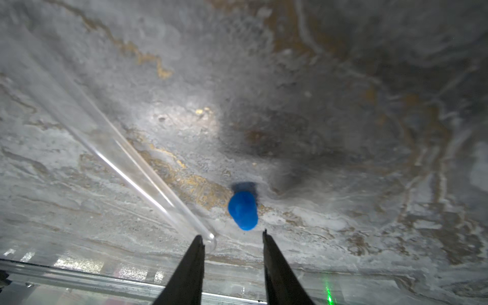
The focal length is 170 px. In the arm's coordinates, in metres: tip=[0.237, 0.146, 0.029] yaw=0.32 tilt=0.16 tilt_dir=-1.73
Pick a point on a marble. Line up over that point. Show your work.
Marble: pixel (342, 105)
Spot straight below the gripper: (238, 230)
Offset right in the image ≈ 0.040 m
Offset up in the image ≈ 0.071 m
Image right, in the arm's axes = (cos(yaw), sin(yaw)) = (cos(0.32), sin(0.32)) = (0.949, 0.315)
Image up, in the arm's axes = (-sin(yaw), cos(yaw)) = (-0.315, 0.949)
Move = offset right × image right + offset up × image up = 0.040 × (0.949, 0.315) + 0.071 × (-0.315, 0.949) = (0.016, 0.080) m
Goal = tip + move = (0.237, 0.146) + (0.016, 0.080) = (0.253, 0.226) m
Distance to move = √(0.016² + 0.080²) = 0.082 m
Lined up already (within 0.02 m)? 0.082 ≥ 0.02, so no
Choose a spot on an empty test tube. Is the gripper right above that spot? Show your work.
Empty test tube: pixel (119, 147)
Spot straight below the gripper: (238, 230)
Offset right in the image ≈ -0.068 m
Offset up in the image ≈ 0.043 m
Image right, in the arm's axes = (cos(yaw), sin(yaw)) = (cos(0.32), sin(0.32)) = (0.949, 0.315)
Image up, in the arm's axes = (-sin(yaw), cos(yaw)) = (-0.315, 0.949)
Move = offset right × image right + offset up × image up = -0.068 × (0.949, 0.315) + 0.043 × (-0.315, 0.949) = (-0.078, 0.019) m
Goal = tip + move = (0.237, 0.146) + (-0.078, 0.019) = (0.159, 0.165) m
Distance to move = √((-0.078)² + 0.019²) = 0.080 m
Lined up (within 0.02 m)? 0.080 ≥ 0.02, so no
